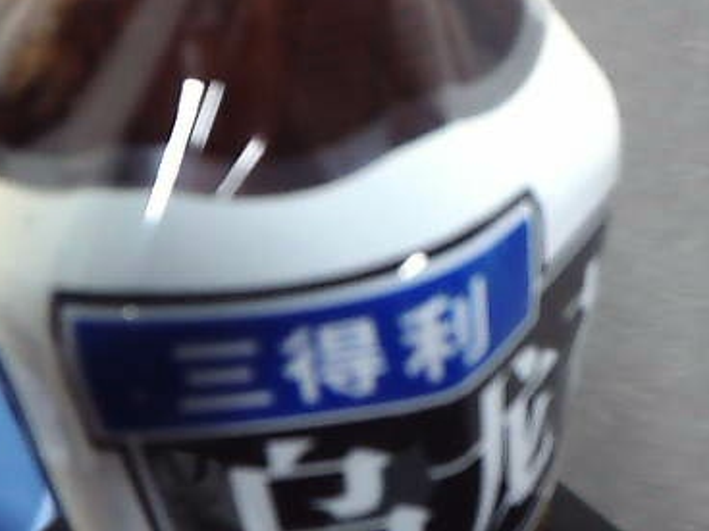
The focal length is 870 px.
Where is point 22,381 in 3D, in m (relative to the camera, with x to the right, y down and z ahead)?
(-0.025, 0.009, 0.066)

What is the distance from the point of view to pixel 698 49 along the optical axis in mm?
514

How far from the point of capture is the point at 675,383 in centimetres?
36.6

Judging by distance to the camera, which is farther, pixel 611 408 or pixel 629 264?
pixel 629 264

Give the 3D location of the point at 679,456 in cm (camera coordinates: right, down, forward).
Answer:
(12.6, 7.4, 34.4)

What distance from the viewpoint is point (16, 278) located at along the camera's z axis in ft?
0.197

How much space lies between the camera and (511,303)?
0.072 meters

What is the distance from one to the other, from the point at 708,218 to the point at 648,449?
0.139m

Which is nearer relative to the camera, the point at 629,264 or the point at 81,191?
the point at 81,191

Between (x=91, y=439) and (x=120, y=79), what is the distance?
0.088 ft

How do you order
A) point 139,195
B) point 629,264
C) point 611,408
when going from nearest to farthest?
1. point 139,195
2. point 611,408
3. point 629,264

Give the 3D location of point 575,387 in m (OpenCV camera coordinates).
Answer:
(0.085, 0.047, 0.340)

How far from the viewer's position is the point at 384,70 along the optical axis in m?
0.066

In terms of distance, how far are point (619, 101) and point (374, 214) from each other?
17.71 inches

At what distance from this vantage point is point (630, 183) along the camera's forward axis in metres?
0.439

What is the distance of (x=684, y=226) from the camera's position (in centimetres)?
42.4

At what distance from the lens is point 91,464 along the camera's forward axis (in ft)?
0.221

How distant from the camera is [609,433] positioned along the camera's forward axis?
1.141ft

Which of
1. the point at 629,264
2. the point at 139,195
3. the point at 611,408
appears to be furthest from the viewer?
the point at 629,264

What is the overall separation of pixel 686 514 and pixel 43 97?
1.048 ft
